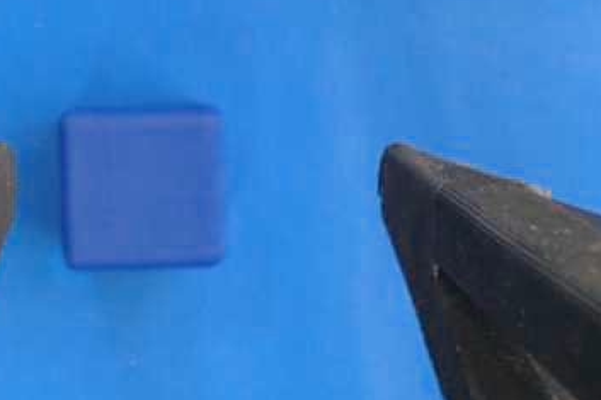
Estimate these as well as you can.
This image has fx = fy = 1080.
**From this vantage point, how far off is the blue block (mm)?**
266

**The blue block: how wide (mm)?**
40

